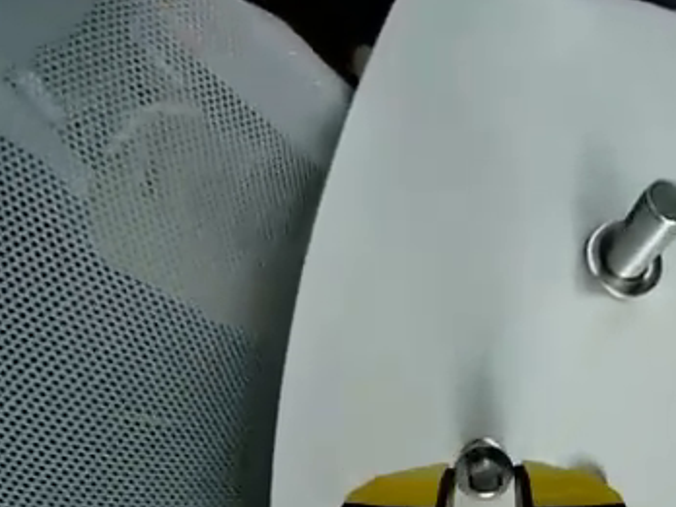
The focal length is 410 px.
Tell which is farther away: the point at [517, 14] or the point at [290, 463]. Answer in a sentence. The point at [517, 14], it's more distant.
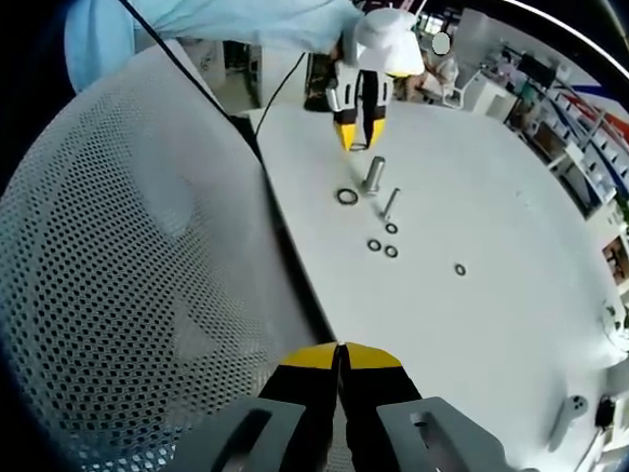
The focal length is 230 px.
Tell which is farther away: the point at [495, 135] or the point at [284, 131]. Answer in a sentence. The point at [495, 135], it's more distant.
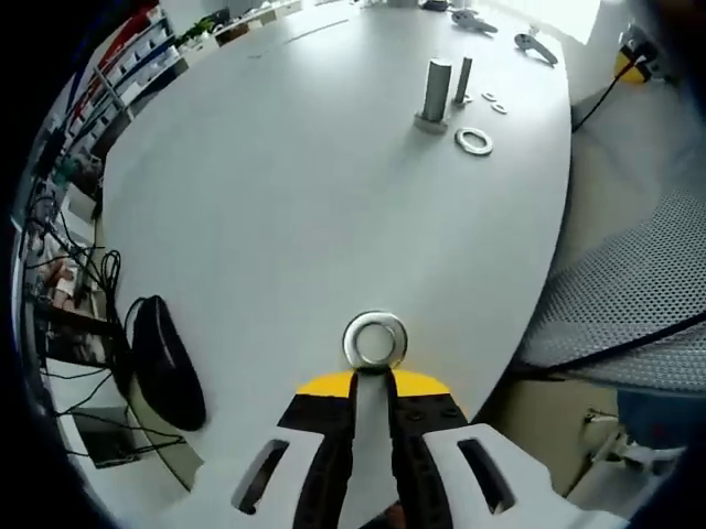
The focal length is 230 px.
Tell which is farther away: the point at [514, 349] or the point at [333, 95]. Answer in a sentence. The point at [333, 95], it's more distant.
